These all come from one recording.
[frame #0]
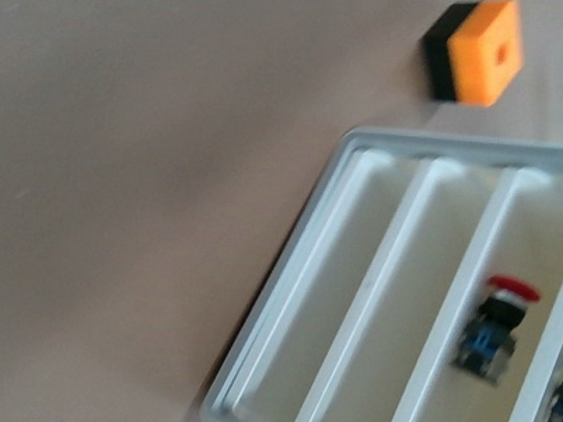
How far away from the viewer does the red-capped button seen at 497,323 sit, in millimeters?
~403 mm.
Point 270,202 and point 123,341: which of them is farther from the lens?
Point 270,202.
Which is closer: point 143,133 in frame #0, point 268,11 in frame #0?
Point 143,133 in frame #0.
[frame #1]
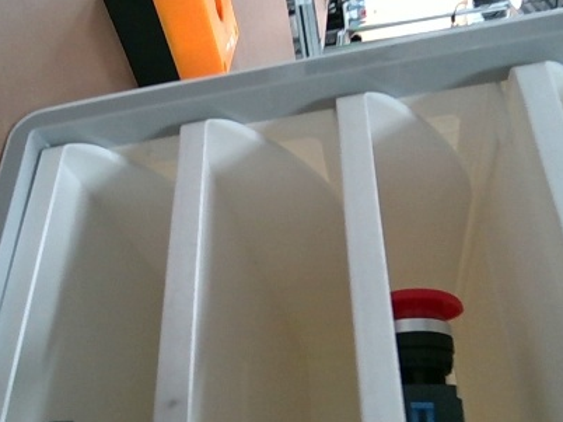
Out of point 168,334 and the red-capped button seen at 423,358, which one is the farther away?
The red-capped button seen at 423,358.
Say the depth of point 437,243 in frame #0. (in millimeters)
~442 mm.
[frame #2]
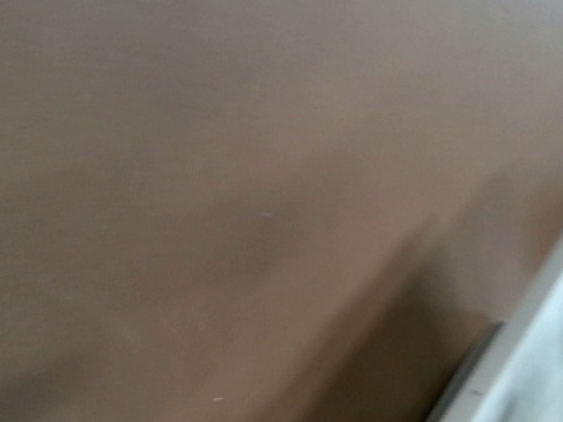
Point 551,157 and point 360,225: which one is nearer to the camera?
Point 360,225.
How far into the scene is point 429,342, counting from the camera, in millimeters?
~402 mm.
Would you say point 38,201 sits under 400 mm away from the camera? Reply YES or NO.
YES.
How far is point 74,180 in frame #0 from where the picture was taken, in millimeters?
~321 mm.
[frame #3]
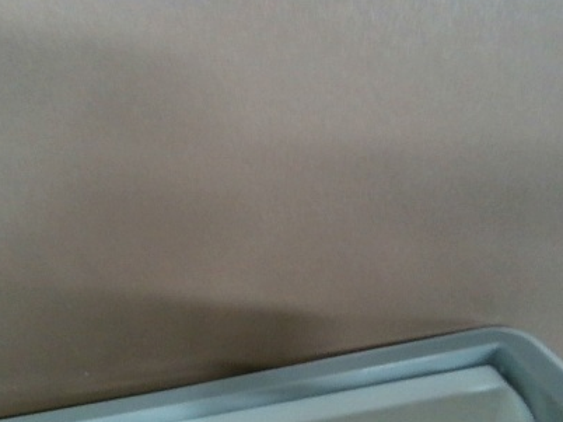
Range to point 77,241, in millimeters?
~184 mm.
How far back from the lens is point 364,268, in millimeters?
~198 mm.
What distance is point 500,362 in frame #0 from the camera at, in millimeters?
~391 mm.
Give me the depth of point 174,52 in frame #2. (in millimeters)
~200 mm.
